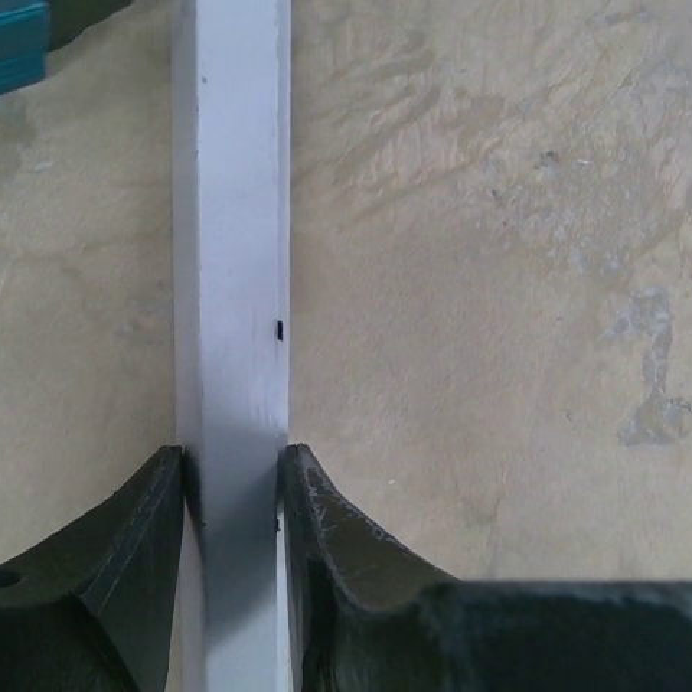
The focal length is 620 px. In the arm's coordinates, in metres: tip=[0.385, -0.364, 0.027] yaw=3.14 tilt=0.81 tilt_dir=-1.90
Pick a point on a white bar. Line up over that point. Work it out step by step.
White bar: at (231, 32)
Going straight down, the gripper lands at: (236, 456)
Offset right in the picture ≈ -0.006 m
Offset up in the picture ≈ 0.091 m
Picture right, in the arm's axes = (cos(yaw), sin(yaw)) = (cos(3.14), sin(3.14)) = (-1.000, 0.002)
Picture up, in the arm's axes = (-sin(yaw), cos(yaw)) = (-0.002, -1.000)
Move = offset right * picture right + offset up * picture up = -0.006 * (-1.000, 0.002) + 0.091 * (-0.002, -1.000) = (0.006, -0.091) m
Target = tip + move = (0.385, -0.364) + (0.006, -0.091) = (0.391, -0.455) m
Length of the move = sqrt(0.006^2 + (-0.091)^2) = 0.091 m
Lined up before moving (within 0.02 m)? 0.091 >= 0.02, so no
